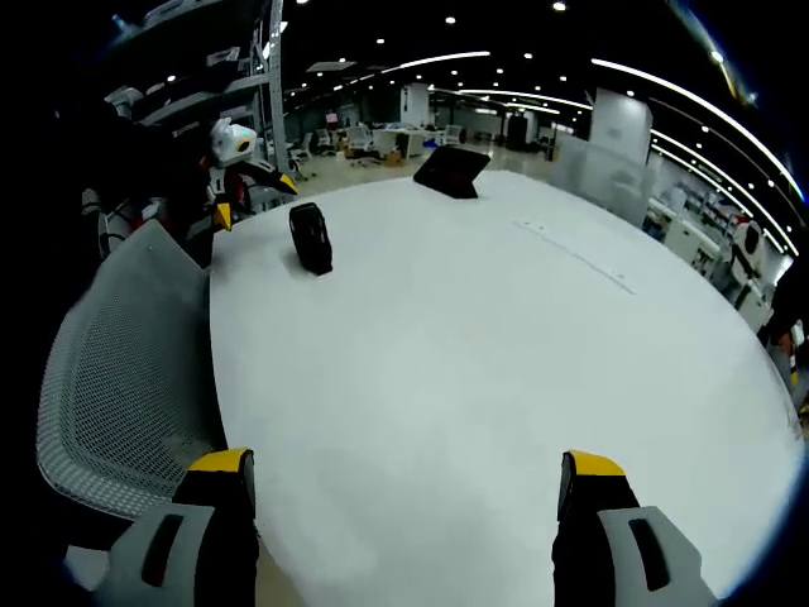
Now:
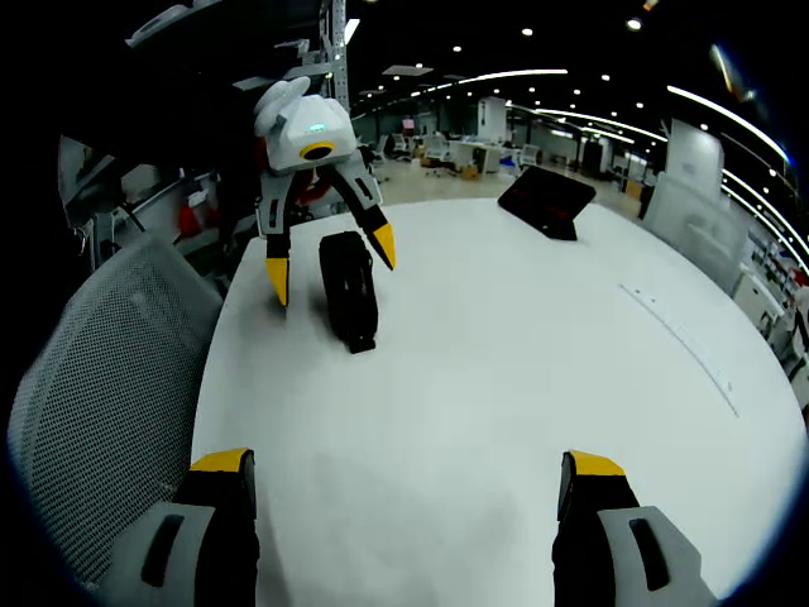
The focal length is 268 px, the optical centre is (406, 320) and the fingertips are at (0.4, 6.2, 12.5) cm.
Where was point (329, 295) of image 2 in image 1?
[297, 244]
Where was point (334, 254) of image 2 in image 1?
[300, 216]
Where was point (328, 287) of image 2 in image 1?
[296, 239]
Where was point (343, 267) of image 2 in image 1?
[307, 222]
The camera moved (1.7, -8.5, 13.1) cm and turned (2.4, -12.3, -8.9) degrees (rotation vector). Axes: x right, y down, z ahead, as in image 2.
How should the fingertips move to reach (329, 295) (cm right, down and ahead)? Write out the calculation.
Same point in image 1: (297, 244)
Lens distortion: too large to triangulate
Depth ~ 24.7 cm
Right of the camera ~ -7.4 cm
Down from the camera ~ -2.4 cm
From the fingertips = (right, down, depth) - fingertips = (-7.4, -2.4, 24.7) - (0.4, 6.2, 12.5) = (-7.8, -8.6, 12.2) cm
If I closed now, would that point be between the fingertips? no
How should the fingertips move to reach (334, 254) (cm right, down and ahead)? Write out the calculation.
Same point in image 1: (300, 216)
Lens distortion: too large to triangulate
Depth ~ 23.9 cm
Right of the camera ~ -6.8 cm
Down from the camera ~ -6.1 cm
From the fingertips = (right, down, depth) - fingertips = (-6.8, -6.1, 23.9) - (0.4, 6.2, 12.5) = (-7.2, -12.3, 11.4) cm
If I closed now, would that point be between the fingertips? no
